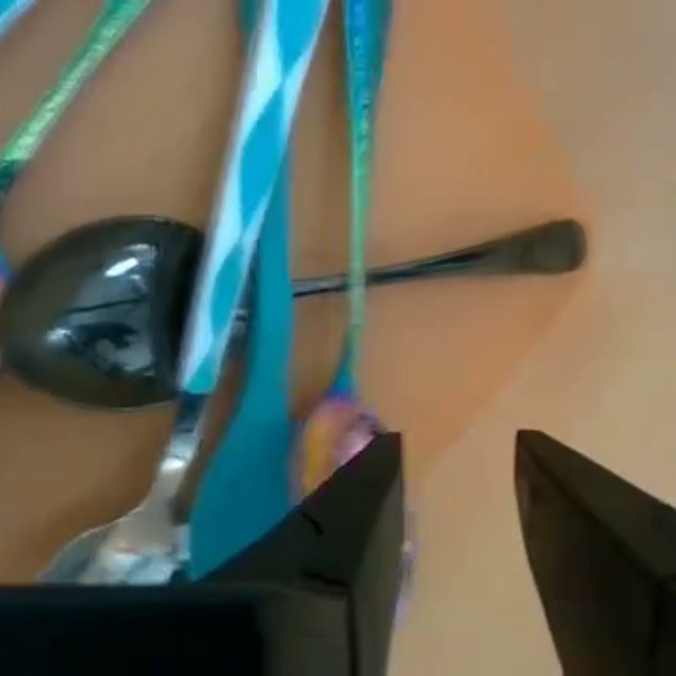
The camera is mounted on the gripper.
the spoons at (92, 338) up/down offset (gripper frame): Up by 0.017 meters
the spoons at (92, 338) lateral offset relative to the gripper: Left by 0.068 meters
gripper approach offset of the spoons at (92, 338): 0.011 meters
